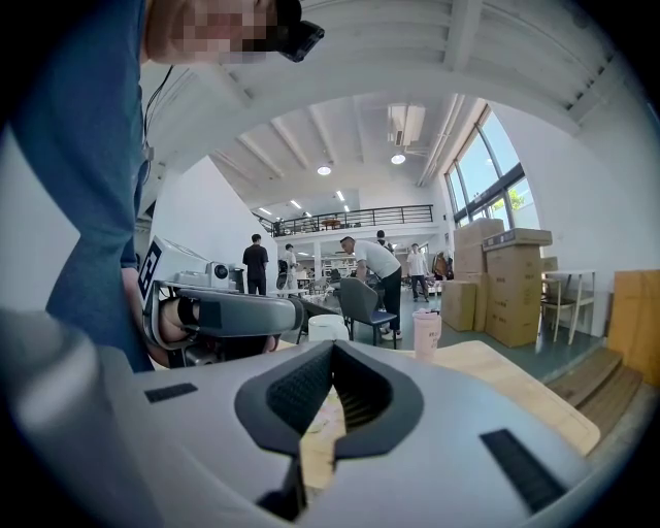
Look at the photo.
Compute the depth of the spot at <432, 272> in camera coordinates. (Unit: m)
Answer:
5.248
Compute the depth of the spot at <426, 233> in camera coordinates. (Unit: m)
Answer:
5.995
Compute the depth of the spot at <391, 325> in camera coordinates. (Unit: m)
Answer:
1.759
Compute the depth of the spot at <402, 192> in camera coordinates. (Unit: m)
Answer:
6.311
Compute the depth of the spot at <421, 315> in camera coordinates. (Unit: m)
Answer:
0.534
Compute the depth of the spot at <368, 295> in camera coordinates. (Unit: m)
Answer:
1.281
